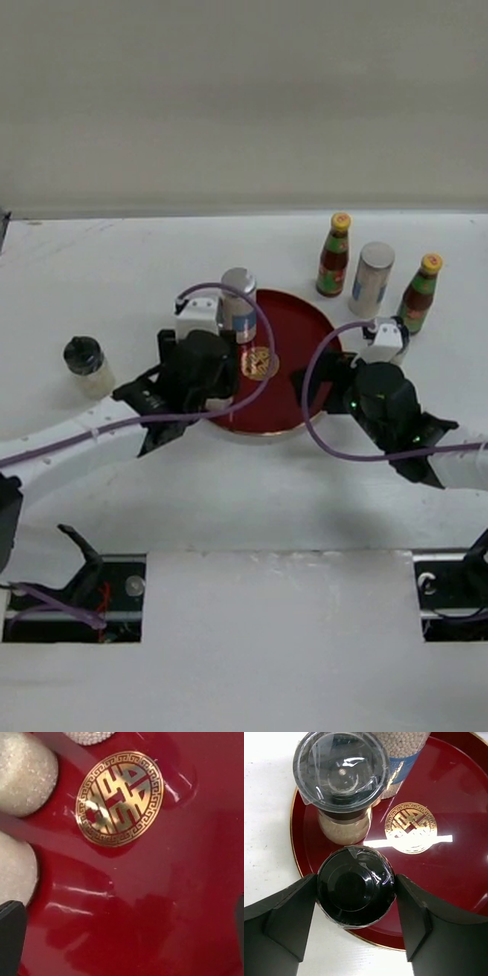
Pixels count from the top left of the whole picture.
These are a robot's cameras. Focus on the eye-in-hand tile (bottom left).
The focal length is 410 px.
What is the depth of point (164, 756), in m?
0.27
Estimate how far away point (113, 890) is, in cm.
26.5
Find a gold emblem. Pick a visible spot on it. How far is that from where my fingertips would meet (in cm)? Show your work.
Where the fingertips would meet: pixel (129, 908), depth ≈ 14.9 cm
Gold emblem: pixel (118, 798), depth ≈ 28.1 cm
Ahead = object depth - fingertip depth = 28.1 - 14.9 = 13.2 cm
Right of the fingertips ≈ -1.2 cm
Down from the fingertips ≈ -5.8 cm
Distance = √(ahead² + right² + down²) = √(13.2² + (-1.2)² + (-5.8)²) = 14.5 cm
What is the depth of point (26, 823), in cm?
31.8
